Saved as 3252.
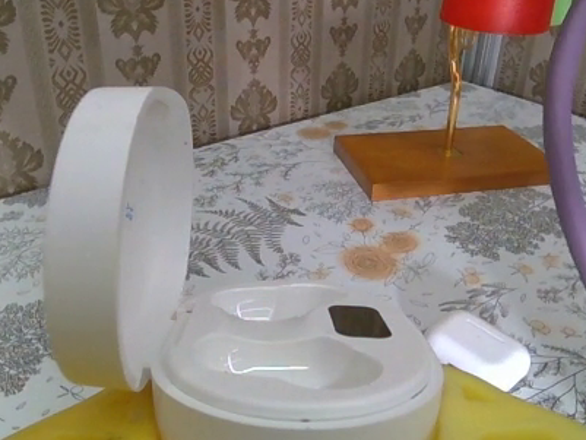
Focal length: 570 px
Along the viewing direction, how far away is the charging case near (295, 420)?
61 mm

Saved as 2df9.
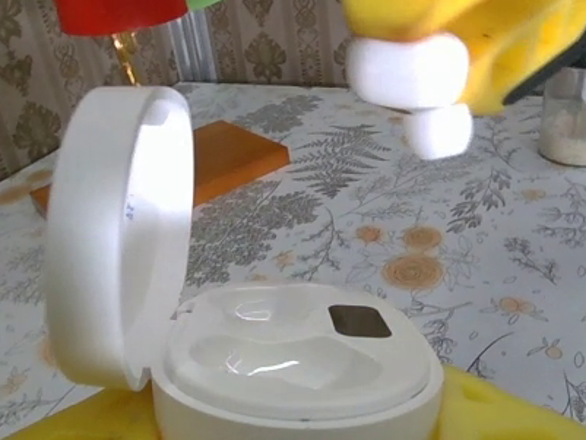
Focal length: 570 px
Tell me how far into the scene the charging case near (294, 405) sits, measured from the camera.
62 mm

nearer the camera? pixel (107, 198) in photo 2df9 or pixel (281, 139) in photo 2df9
pixel (107, 198) in photo 2df9

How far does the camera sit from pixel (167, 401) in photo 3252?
67 mm

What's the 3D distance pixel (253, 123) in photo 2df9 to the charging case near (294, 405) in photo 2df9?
607 mm

